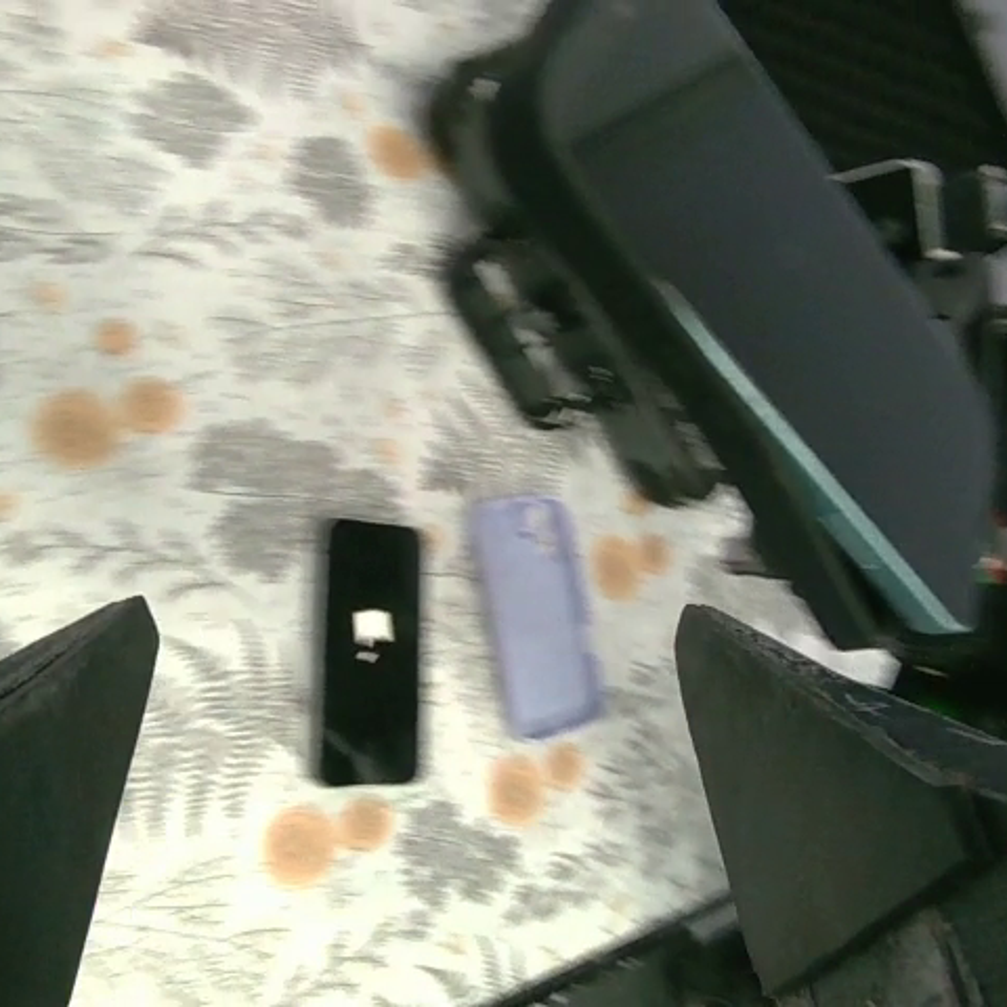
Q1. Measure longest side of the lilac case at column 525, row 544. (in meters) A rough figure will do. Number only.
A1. 0.15

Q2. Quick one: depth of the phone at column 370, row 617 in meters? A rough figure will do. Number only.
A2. 0.51

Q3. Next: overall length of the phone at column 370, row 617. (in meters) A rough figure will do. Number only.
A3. 0.14

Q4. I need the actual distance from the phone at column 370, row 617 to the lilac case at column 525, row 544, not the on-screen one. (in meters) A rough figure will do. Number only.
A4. 0.13

